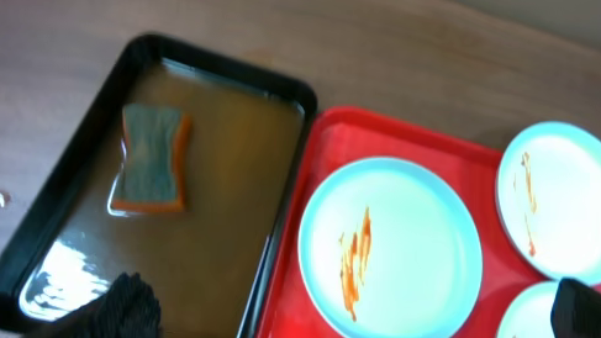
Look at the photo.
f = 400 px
Operator: Should the robot plan a wider path for the plate at column 417, row 280 than for the sponge?
Robot: yes
Operator: With the sponge in the right hand and the plate at column 417, row 280 in the left, each pinched across its width, which hand has the smaller gap between its fingers, left arm or right arm?
Robot: right arm
